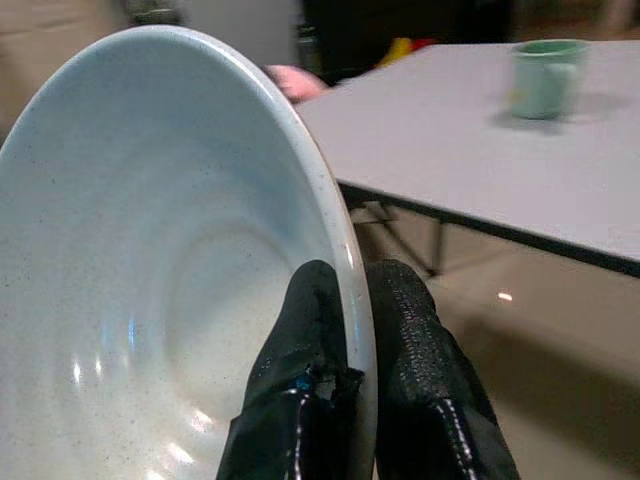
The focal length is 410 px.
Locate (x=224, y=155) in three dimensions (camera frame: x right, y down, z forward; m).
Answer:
(-0.028, -0.023, 0.118)

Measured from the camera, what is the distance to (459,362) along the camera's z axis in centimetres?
6.2

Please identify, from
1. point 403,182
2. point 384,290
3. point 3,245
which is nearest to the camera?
point 384,290

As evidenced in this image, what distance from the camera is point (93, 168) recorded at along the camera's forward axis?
13.5cm

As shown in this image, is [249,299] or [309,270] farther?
[249,299]

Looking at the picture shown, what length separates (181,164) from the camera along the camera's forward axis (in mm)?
129

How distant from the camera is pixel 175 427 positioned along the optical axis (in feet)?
0.450

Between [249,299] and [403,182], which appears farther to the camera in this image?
[403,182]

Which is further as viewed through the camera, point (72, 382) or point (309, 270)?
point (72, 382)

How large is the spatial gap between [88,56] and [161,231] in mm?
59

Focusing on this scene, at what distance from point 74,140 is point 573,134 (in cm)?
49.6

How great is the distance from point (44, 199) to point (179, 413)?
87mm

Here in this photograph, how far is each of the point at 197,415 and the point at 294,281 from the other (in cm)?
8.5

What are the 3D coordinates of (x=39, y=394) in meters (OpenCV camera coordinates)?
(-0.100, 0.057, 0.144)

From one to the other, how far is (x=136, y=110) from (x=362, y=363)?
0.101 metres

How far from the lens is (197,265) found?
139 millimetres

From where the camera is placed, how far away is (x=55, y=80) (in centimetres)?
11.5

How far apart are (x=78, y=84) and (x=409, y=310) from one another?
11.1cm

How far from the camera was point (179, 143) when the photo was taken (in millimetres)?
124

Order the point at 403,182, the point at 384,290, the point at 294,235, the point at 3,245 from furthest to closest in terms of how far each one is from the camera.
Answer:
the point at 403,182 → the point at 3,245 → the point at 294,235 → the point at 384,290

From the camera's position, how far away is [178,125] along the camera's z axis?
0.119 meters

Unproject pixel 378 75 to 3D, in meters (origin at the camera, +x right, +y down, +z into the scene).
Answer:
(0.121, -0.331, 0.839)

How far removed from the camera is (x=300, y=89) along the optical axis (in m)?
1.012
